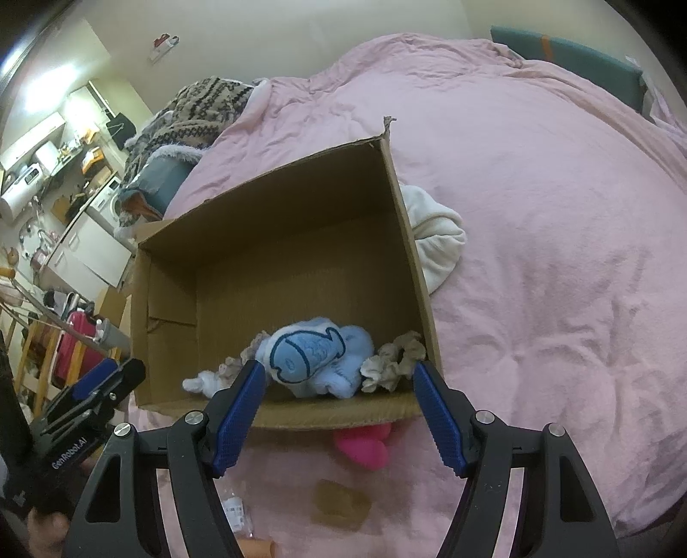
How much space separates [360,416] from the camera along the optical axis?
0.497ft

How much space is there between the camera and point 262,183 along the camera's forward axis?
0.633ft

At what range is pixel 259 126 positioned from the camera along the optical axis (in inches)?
31.19

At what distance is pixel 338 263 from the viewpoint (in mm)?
266

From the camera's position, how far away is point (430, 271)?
0.825ft

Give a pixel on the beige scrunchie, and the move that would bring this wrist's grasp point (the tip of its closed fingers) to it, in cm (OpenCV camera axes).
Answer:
(396, 356), offset (4.4, 1.1, 8.0)

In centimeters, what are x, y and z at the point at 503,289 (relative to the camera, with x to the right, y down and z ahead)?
(15.9, -0.8, 22.6)

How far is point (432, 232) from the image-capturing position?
252mm

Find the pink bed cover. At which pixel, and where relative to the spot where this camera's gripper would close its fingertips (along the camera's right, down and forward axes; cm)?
(536,214), offset (23.2, -13.6, 11.3)

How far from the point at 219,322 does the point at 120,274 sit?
2.731 meters

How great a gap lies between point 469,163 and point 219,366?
446 mm

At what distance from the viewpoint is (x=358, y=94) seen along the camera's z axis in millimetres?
761

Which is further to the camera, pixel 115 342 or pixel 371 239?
pixel 115 342

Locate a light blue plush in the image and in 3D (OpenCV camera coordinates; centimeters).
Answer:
(313, 356), at (-2.1, 4.4, 19.5)

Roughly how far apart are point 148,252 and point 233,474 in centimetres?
26.6

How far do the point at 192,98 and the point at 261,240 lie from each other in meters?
0.879

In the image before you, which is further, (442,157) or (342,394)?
(442,157)

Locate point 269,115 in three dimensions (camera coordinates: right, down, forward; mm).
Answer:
(-281, -711, 825)

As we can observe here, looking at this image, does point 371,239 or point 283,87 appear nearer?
point 371,239

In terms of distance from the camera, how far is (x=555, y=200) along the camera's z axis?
238 millimetres
